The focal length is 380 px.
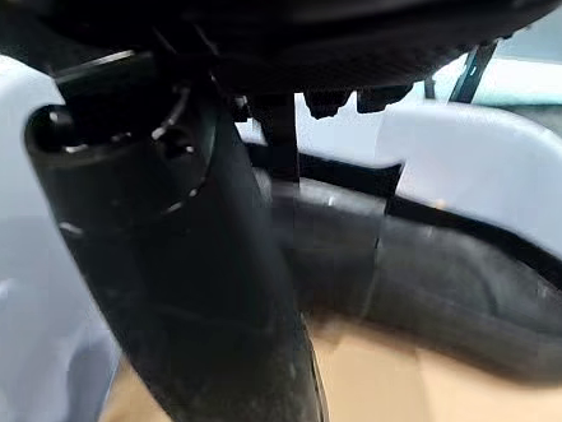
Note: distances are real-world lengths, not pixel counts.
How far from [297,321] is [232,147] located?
40 millimetres

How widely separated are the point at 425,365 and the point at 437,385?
12 millimetres

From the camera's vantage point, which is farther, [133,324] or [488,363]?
[488,363]

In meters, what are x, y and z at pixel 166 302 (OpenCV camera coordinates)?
(-0.019, 0.016, 0.066)

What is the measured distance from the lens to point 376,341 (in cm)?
22.2

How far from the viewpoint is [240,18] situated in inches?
2.01

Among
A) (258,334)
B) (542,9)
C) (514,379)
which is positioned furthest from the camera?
(514,379)

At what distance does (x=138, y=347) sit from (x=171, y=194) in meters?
0.032

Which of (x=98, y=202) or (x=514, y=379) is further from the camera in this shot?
(x=514, y=379)

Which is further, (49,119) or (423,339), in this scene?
(423,339)

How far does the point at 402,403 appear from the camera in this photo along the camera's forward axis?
19.7 centimetres

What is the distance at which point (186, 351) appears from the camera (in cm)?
7.2

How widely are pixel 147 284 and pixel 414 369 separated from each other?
19.2 centimetres

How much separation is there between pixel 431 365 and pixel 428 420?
31 millimetres

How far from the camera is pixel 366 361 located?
21.3cm

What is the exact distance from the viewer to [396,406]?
0.644 feet

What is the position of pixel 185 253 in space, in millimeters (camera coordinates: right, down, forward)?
(-15, 7, 62)

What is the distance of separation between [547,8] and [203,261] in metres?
0.062

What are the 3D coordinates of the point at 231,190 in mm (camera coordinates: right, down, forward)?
(-8, -3, 62)

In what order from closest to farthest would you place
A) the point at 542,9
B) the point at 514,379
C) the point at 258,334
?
the point at 542,9, the point at 258,334, the point at 514,379

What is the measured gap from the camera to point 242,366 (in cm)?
7.6

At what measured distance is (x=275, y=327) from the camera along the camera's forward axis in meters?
0.075

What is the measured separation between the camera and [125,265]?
6.2 centimetres
